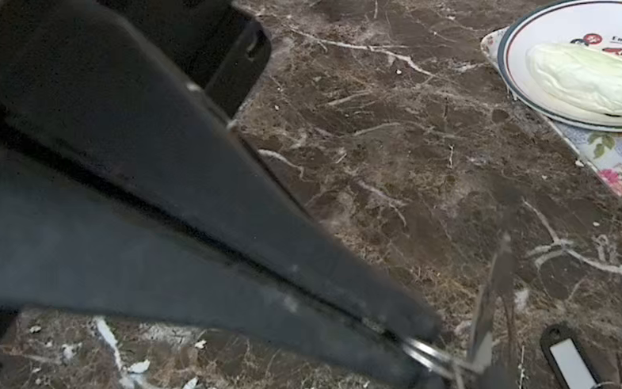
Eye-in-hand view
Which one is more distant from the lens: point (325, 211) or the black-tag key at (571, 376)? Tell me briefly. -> Point (325, 211) is the farther one.
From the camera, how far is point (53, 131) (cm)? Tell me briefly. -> Somewhere near 9.5 cm.
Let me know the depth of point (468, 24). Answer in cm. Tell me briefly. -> Its depth is about 54.8 cm.
